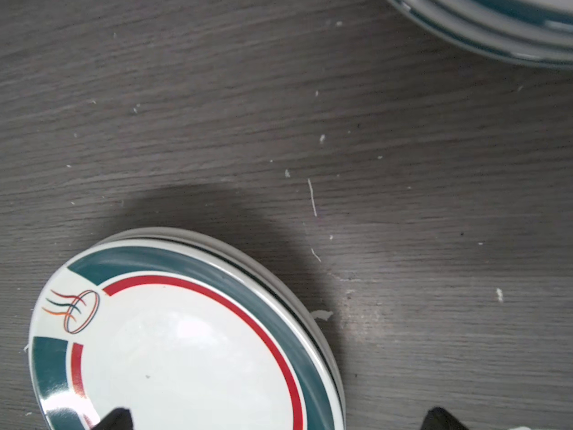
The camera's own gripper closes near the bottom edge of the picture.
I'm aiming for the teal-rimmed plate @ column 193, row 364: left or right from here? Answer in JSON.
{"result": "left"}
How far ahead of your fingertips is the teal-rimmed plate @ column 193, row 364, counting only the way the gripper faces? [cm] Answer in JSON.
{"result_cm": 5.2}
